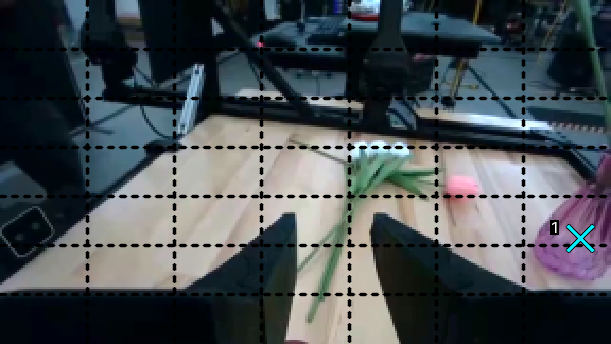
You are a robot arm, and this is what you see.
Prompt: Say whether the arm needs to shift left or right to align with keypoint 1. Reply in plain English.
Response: Looks like right.

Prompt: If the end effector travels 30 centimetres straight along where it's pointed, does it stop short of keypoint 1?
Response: nope

